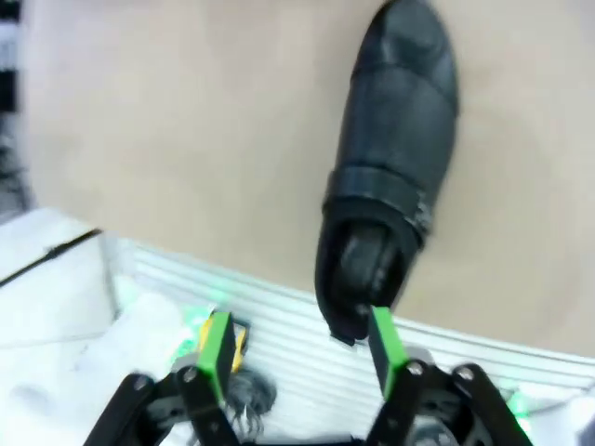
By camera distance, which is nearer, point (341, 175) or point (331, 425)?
point (341, 175)

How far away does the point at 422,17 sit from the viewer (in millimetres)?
196

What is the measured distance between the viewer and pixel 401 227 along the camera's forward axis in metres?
0.20

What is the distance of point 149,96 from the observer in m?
0.32

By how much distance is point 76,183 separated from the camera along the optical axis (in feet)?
1.35

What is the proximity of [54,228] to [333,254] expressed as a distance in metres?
1.65

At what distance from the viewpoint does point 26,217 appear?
132.1 cm

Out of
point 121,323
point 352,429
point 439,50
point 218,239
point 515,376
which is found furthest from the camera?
point 352,429

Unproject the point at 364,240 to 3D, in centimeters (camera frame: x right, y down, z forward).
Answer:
(4.3, 0.6, 21.3)

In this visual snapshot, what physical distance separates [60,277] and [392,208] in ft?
2.60

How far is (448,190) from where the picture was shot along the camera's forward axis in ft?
0.90

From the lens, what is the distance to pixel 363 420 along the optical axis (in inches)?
24.19

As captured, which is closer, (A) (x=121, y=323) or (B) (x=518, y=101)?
(B) (x=518, y=101)

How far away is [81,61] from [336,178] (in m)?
0.37

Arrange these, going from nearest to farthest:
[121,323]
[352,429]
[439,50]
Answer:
[439,50]
[121,323]
[352,429]

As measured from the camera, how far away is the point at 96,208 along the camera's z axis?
1.367 feet

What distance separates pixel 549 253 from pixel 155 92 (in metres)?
0.43

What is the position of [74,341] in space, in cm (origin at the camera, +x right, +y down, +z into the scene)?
(-50.7, 25.3, 62.7)

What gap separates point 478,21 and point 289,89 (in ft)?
0.58

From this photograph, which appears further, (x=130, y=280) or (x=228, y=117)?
(x=130, y=280)

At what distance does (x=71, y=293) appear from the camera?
664mm

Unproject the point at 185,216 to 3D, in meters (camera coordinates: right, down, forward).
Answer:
(-0.127, -0.016, 0.372)

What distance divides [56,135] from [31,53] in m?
0.15
